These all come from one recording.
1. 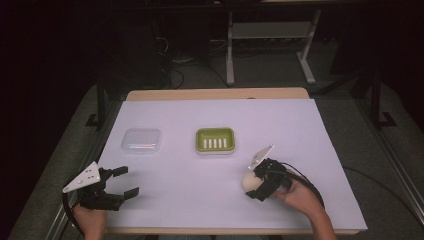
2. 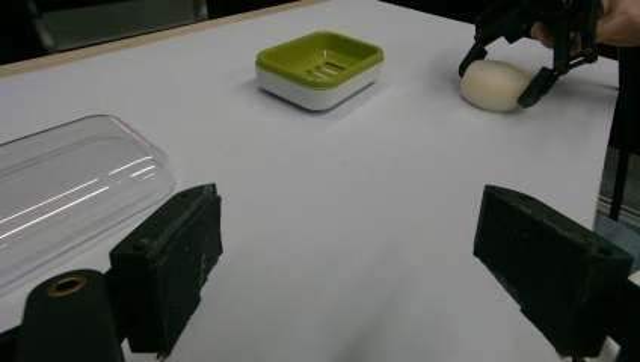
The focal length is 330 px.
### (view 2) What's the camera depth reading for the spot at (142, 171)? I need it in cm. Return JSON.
{"value_cm": 24.0}

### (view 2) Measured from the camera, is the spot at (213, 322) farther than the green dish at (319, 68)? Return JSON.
{"value": false}

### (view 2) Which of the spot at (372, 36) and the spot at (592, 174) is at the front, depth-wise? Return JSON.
{"value": "spot at (592, 174)"}

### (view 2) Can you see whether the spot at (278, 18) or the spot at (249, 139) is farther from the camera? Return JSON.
{"value": "spot at (278, 18)"}

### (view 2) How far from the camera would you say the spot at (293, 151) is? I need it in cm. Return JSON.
{"value_cm": 28.0}

